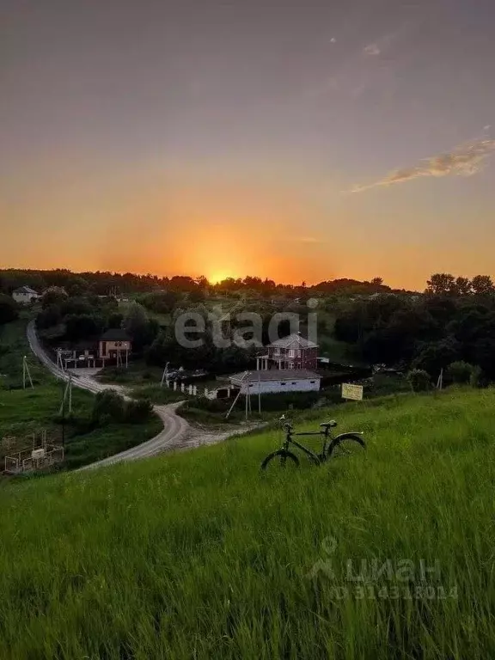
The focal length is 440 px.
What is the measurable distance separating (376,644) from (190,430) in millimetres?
34523

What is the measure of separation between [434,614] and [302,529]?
4.72 ft

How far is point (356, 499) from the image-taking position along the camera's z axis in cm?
384

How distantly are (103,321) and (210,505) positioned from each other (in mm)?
77756

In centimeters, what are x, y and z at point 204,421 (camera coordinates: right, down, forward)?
(-394, 832, 4034)

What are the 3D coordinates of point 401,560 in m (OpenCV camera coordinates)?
(0.86, 1.29, 2.48)

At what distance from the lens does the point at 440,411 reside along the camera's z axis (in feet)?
41.0

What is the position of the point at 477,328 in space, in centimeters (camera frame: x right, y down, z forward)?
(2909, -16, 5619)

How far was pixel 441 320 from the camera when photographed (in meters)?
67.6

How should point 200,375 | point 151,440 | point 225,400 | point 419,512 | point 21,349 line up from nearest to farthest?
point 419,512 → point 151,440 → point 225,400 → point 200,375 → point 21,349

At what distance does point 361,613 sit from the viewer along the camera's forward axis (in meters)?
2.05

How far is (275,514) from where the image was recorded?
3.98m

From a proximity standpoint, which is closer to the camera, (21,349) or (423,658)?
(423,658)

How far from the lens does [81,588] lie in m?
3.32

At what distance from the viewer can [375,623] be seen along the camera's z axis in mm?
2047

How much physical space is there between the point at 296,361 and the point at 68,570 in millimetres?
57994

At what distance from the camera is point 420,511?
3113 mm

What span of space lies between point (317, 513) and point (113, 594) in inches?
66.7

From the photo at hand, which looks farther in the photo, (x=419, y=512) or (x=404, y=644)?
(x=419, y=512)

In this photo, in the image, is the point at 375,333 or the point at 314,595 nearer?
the point at 314,595

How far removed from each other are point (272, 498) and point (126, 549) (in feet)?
4.87

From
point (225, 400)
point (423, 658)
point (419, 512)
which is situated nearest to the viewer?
point (423, 658)

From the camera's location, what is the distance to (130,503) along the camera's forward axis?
626cm
